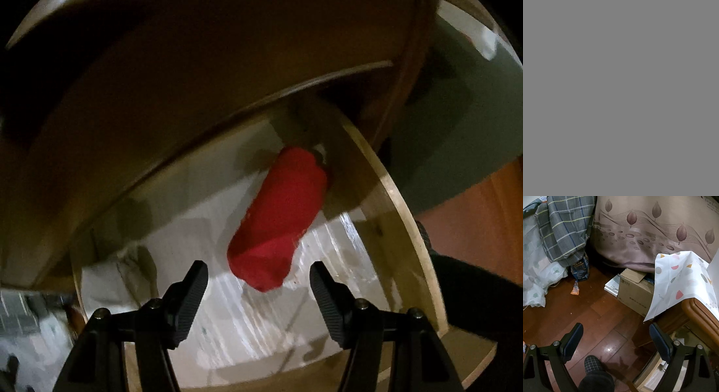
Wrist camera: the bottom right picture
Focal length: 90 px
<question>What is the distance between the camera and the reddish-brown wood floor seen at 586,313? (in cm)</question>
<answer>about 59.4 centimeters</answer>
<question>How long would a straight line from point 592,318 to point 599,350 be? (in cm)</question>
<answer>about 21.6 centimeters</answer>
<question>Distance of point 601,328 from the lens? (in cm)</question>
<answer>about 54.6 centimeters</answer>
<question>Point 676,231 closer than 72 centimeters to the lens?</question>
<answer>yes</answer>
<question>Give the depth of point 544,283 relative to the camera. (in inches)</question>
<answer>about 23.2 inches</answer>
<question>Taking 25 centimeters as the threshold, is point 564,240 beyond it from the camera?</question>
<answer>yes</answer>
